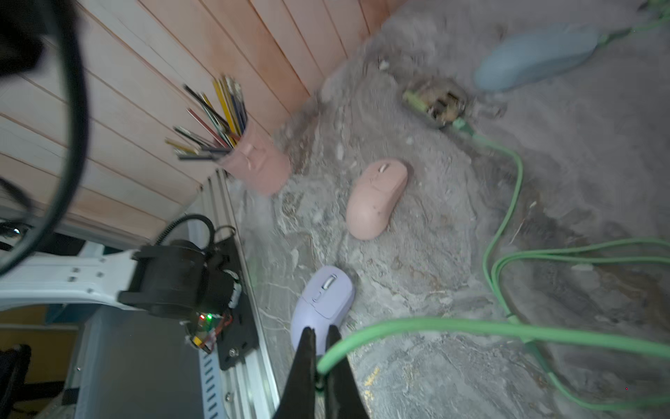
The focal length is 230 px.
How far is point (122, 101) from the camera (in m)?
0.433
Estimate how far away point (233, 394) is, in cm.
32.3
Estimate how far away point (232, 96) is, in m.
0.364
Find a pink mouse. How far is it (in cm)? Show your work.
Position in the image: (380, 185)
Edges: (355, 237), (392, 159)
Apparent size = sqrt((392 - 355)**2 + (237 - 159)**2) = 86 px
Real size ~ 10.8 cm
Distance from the camera = focal length * real size / apparent size = 230 * 10.8 / 86 = 28.9 cm
